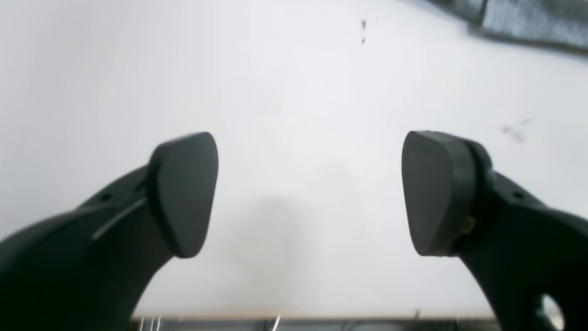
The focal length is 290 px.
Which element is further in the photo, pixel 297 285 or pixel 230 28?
pixel 230 28

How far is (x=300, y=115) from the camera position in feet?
0.632

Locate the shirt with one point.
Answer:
(559, 9)

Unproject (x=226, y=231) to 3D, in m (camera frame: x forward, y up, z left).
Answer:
(0.181, -0.040, 0.041)

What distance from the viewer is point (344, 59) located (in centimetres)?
20.6

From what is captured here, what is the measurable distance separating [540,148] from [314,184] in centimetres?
14.1

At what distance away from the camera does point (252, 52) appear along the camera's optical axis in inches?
8.59

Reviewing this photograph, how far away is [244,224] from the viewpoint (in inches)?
7.06

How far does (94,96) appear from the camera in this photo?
22.7 cm

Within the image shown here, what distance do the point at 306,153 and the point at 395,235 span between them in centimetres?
7.2

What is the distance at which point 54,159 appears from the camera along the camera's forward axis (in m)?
0.214

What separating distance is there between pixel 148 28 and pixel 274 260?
20.9cm

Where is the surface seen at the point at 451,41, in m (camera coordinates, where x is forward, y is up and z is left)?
(0.202, 0.090, -0.113)

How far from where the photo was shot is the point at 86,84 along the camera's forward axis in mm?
233

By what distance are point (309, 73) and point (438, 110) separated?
90mm

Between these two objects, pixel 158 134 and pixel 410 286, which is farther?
pixel 158 134

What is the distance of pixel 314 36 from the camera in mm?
216
